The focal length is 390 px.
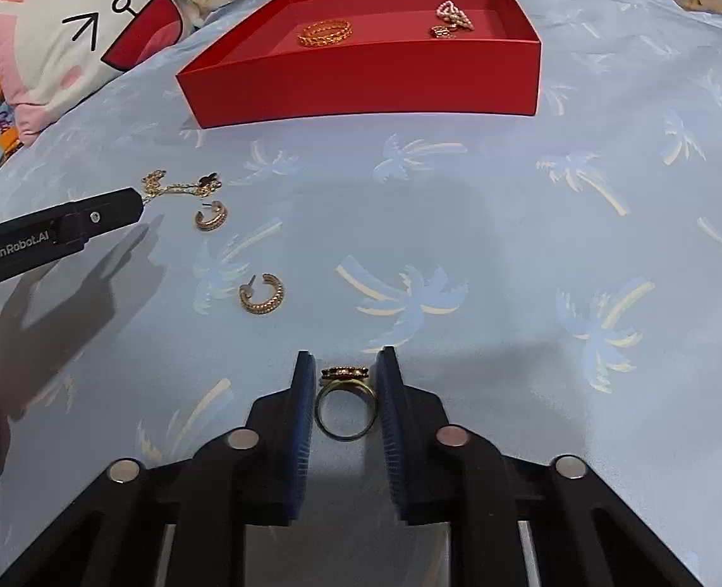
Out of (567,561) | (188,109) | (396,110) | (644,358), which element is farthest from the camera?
(188,109)

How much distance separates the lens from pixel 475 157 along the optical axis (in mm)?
189

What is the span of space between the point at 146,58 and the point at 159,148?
0.413 meters

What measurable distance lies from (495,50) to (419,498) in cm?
21.3

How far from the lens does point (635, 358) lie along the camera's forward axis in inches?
4.46

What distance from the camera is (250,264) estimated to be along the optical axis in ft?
0.557

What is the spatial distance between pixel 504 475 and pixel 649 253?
0.130 m

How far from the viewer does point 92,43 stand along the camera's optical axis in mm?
397

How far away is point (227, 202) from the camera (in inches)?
7.89

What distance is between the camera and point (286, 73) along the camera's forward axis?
0.213m

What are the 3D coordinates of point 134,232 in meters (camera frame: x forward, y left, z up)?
(0.201, 0.133, 0.034)

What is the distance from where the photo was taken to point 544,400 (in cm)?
11.4

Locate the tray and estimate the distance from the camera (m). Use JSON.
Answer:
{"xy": [368, 73], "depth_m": 0.205}

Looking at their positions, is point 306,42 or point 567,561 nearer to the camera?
point 567,561

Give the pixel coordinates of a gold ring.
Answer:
(344,401)

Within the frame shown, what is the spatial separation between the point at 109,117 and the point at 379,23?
318 mm

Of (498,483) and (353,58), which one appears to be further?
(353,58)

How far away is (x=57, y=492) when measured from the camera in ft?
0.372

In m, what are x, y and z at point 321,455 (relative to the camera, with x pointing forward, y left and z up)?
(0.116, 0.012, -0.051)

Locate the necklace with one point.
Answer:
(182, 184)
